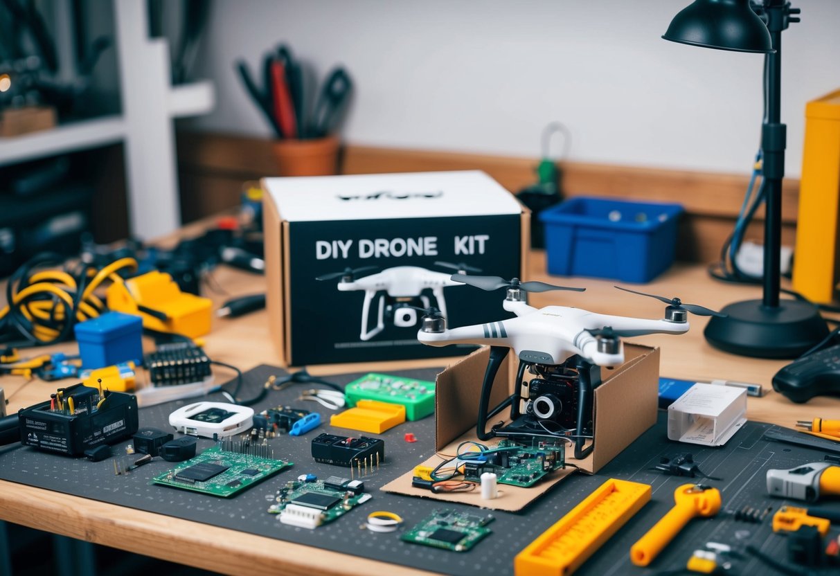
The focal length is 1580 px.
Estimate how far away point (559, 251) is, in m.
2.193
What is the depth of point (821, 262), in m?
2.041
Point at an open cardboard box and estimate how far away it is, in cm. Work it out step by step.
Pixel: (609, 408)
Edges: (382, 489), (657, 393)
Span in the image = sqrt((657 - 382)**2 + (489 - 393)**2) = 291 px
Real span ~ 29.5 cm
Depth = focal length * real span / span in the image = 1580 * 29.5 / 291 = 160.2 cm
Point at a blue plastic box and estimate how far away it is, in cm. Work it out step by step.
Pixel: (610, 239)
Edges: (546, 239), (675, 239)
Span in the image = 675 - 546 = 129 px
Real span ~ 17.8 cm
Depth = focal length * real span / span in the image = 1580 * 17.8 / 129 = 218.0 cm
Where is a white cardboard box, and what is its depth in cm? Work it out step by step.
Pixel: (388, 256)
Edges: (267, 294), (527, 221)
Span in the image = sqrt((527 - 267)**2 + (294 - 221)**2) = 270 px
Real span ~ 32.2 cm
Depth = focal length * real span / span in the image = 1580 * 32.2 / 270 = 188.4 cm
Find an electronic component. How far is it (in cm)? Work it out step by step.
Pixel: (224, 469)
Edges: (152, 482), (290, 462)
Span in the image = sqrt((290 - 152)**2 + (482 - 462)**2) = 139 px
Real span ~ 13.8 cm
Depth = focal length * real span / span in the image = 1580 * 13.8 / 139 = 156.9 cm
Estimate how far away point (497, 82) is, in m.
2.412
